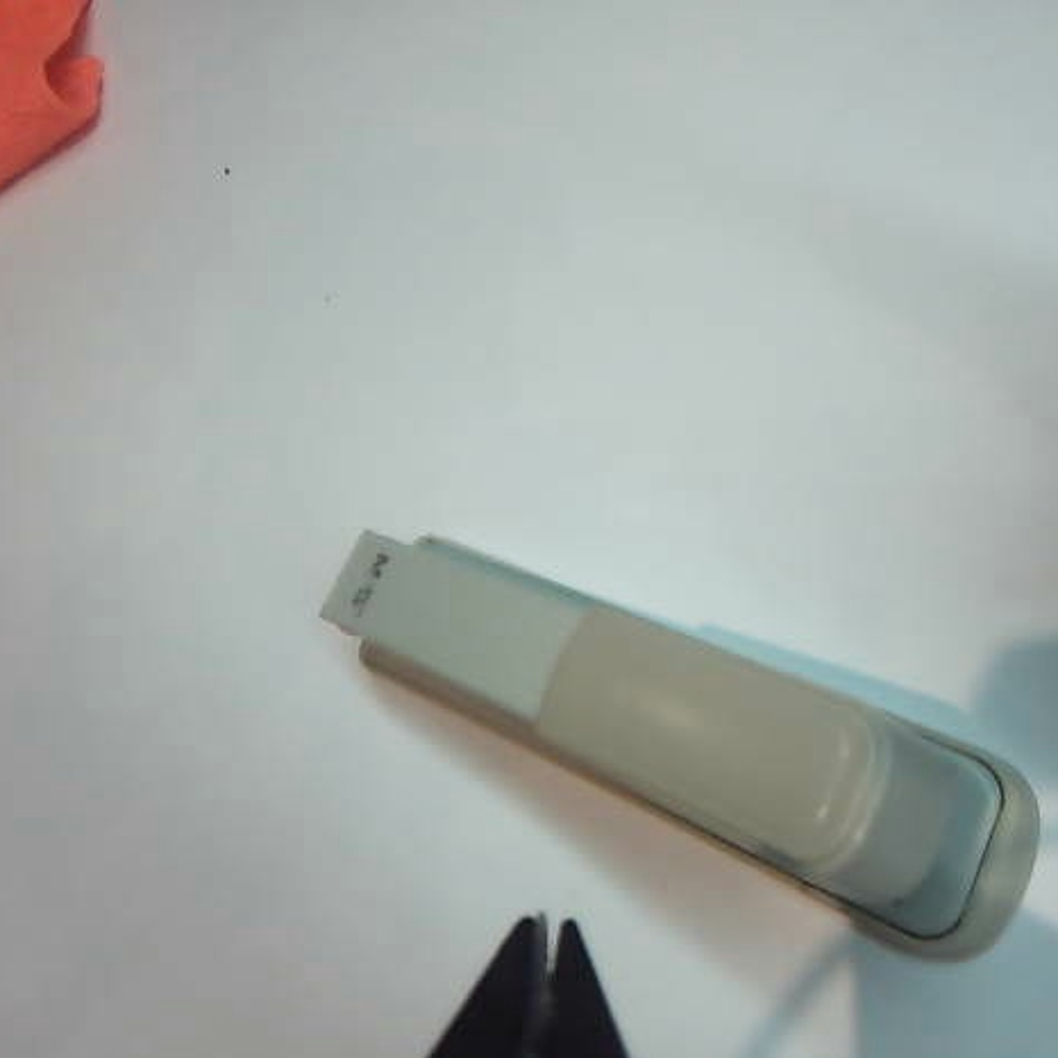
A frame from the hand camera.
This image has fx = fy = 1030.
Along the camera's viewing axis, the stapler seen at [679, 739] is 16.7 centimeters out.
